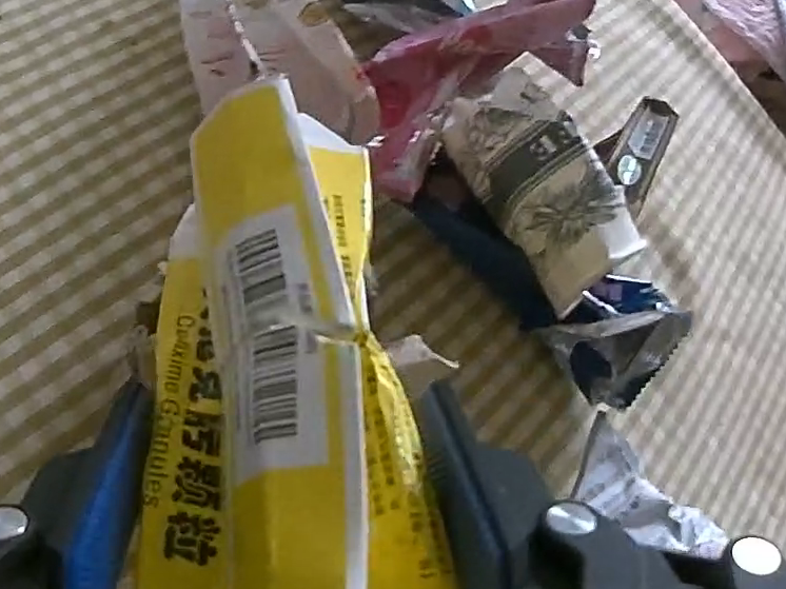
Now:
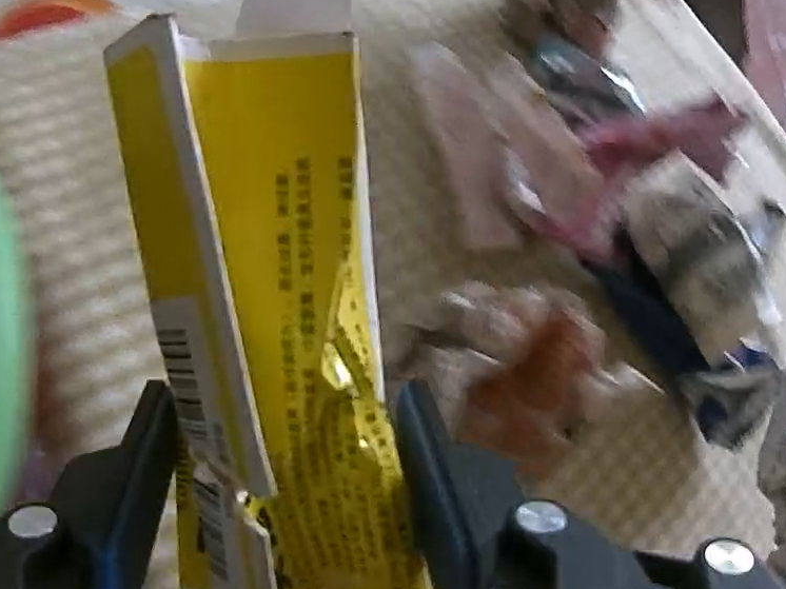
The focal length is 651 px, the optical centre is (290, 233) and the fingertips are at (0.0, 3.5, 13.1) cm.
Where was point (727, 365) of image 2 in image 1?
[588, 310]
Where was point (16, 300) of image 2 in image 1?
out of view
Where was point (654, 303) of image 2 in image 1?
[493, 240]
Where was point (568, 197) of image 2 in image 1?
[350, 124]
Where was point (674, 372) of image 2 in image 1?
[528, 321]
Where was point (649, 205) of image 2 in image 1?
[468, 122]
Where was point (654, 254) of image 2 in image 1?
[478, 181]
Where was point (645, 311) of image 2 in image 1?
[485, 250]
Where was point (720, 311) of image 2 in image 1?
[557, 246]
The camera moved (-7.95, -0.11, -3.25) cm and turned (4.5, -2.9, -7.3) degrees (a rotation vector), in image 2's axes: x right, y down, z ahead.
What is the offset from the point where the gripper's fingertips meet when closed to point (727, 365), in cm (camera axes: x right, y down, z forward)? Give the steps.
Same point in image 1: (588, 310)
Lens distortion: too large to triangulate
Estimated depth ~ 23.0 cm
Right of the camera ~ 18.9 cm
Down from the camera ~ 5.7 cm
Offset = (right, down, depth) - fingertips = (18.9, 5.7, 23.0) - (0.0, 3.5, 13.1) = (18.9, 2.2, 9.9) cm
If I closed now, would that point be between the fingertips? no
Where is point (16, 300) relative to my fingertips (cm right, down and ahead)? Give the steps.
Same point in image 1: out of view, so can't triangulate
Estimated depth ~ 17.7 cm
Right of the camera ~ -8.0 cm
Down from the camera ~ 2.0 cm
Offset = (right, down, depth) - fingertips = (-8.0, 2.0, 17.7) - (0.0, 3.5, 13.1) = (-8.0, -1.5, 4.6) cm
If I closed now, would that point be between the fingertips? no
